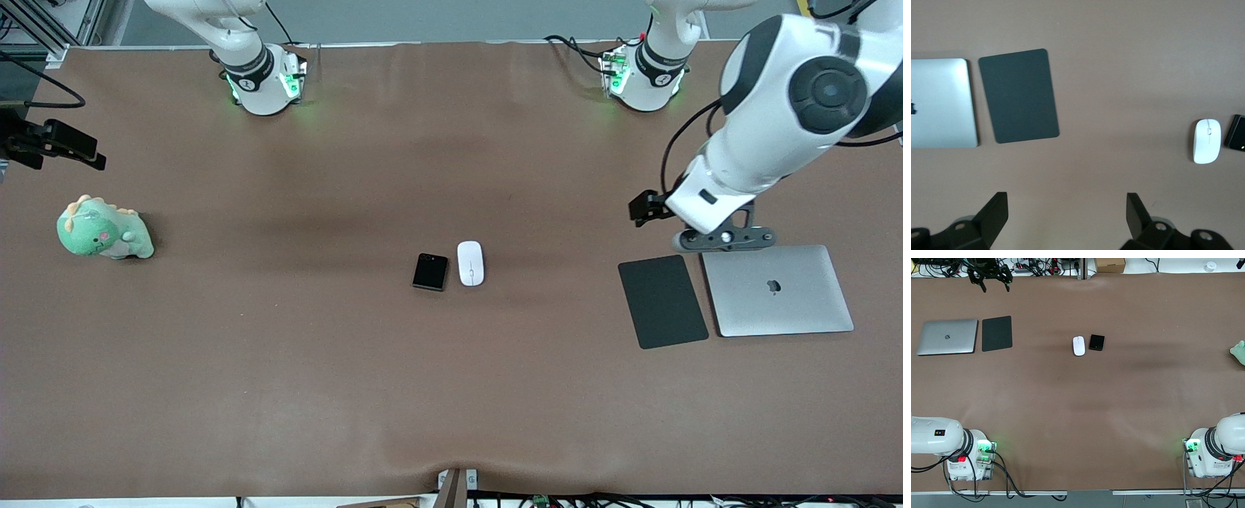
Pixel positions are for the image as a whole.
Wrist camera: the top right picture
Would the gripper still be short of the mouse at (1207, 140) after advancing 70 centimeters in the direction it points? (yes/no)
no

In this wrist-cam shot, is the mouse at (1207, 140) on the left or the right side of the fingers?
That's right.

